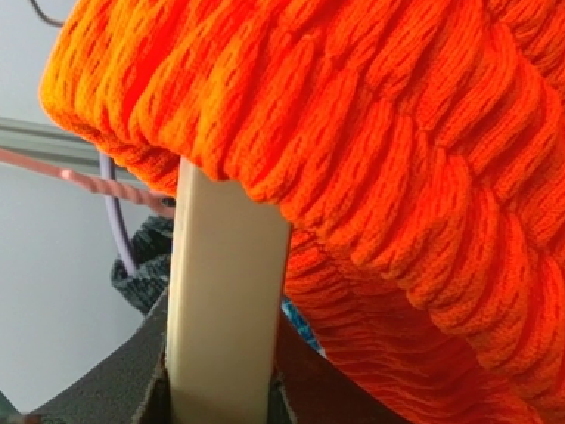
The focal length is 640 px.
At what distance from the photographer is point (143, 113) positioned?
82mm

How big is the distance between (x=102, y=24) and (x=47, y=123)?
58.3cm

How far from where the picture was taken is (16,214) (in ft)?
1.860

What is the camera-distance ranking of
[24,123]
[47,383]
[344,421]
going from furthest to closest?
1. [24,123]
2. [47,383]
3. [344,421]

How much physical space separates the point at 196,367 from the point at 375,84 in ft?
0.150

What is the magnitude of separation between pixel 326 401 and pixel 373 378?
0.046m

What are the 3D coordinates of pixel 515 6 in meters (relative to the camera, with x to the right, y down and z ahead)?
(0.034, -0.030, 0.097)

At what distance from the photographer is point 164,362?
0.098 m

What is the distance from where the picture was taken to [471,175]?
96mm

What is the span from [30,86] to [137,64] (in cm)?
56.3

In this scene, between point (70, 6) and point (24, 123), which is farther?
point (24, 123)

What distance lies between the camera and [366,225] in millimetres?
87

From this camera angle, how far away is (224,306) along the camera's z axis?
0.087 metres

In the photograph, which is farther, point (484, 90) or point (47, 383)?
point (47, 383)

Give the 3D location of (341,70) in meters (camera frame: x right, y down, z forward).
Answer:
(0.008, -0.019, 0.087)

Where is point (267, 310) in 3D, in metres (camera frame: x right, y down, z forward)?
(-0.002, 0.014, 0.089)

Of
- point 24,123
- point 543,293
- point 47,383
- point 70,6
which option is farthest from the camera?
point 24,123

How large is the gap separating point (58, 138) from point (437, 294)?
23.30 inches

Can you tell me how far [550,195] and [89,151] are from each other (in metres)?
0.582

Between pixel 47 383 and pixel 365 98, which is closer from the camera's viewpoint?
pixel 365 98

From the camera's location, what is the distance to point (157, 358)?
0.323 ft

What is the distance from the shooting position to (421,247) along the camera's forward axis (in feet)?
0.293

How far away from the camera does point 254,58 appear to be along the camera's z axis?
0.083m
